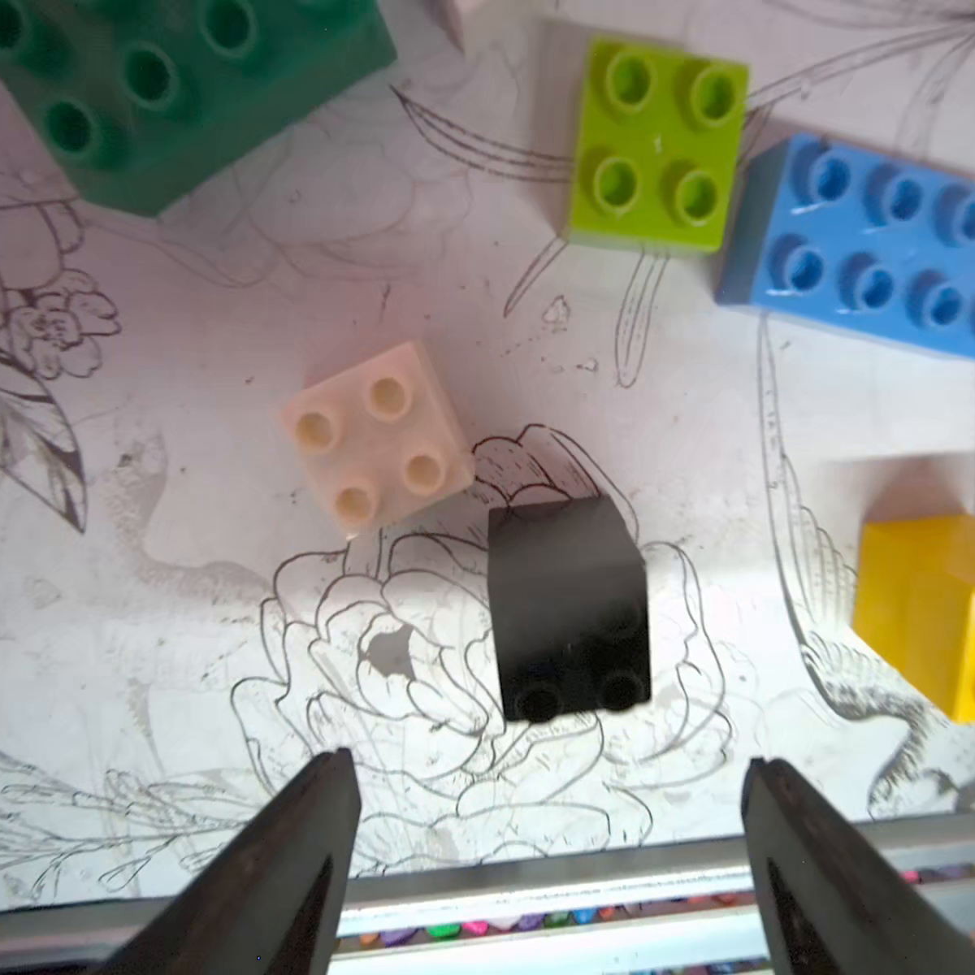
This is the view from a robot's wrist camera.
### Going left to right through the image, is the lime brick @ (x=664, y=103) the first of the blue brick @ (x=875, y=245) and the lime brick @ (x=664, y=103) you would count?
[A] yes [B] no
[A]

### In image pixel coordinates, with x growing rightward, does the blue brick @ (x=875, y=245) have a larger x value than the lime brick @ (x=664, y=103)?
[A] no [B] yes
[B]

